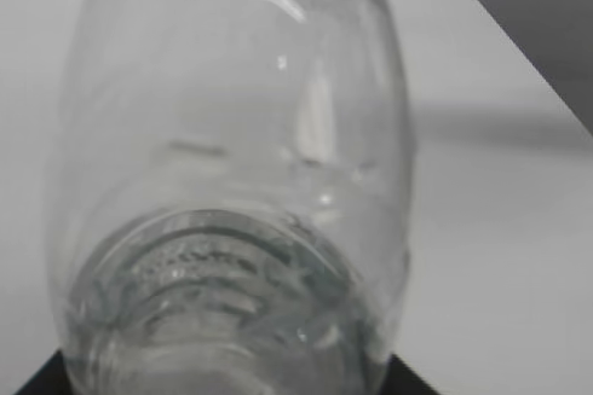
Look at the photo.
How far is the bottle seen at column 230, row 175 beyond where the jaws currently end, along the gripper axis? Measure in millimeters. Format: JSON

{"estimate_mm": 169}

